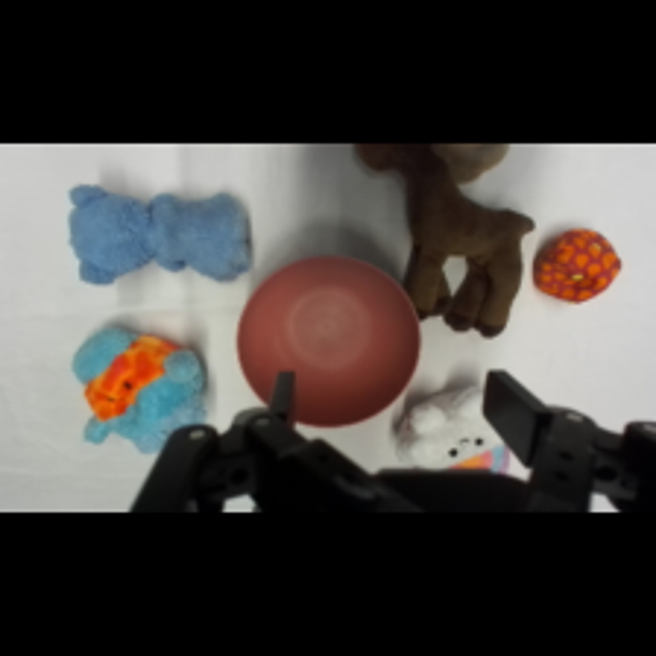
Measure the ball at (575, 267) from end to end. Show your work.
Physical span ≈ 6.7 cm
Edge pixels: (547, 240), (599, 291)
Span in pixels = √((599 - 547)² + (291 - 240)²) = 73 px
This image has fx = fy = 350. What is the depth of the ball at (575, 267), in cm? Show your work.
Depth = focal length · physical span / span in pixels = 350 · 6.7 / 73 = 32.1 cm
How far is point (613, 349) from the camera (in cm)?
40.5
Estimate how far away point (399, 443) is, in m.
0.415
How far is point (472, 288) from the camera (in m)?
0.364
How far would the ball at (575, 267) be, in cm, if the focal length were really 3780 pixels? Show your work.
Depth = focal length · physical span / span in pixels = 3780 · 6.7 / 73 = 346.9 cm
